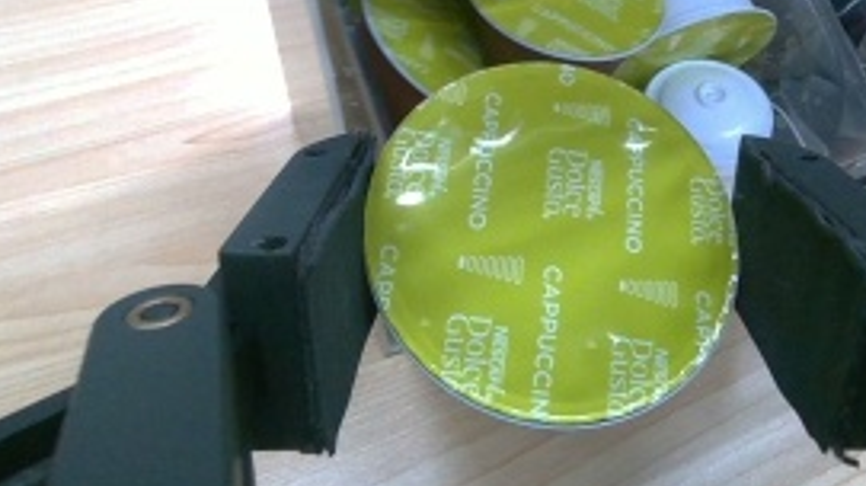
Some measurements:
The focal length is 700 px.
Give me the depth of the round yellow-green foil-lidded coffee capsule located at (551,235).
About 8.6 cm from the camera.

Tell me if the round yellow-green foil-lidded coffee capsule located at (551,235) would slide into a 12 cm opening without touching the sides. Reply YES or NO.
YES

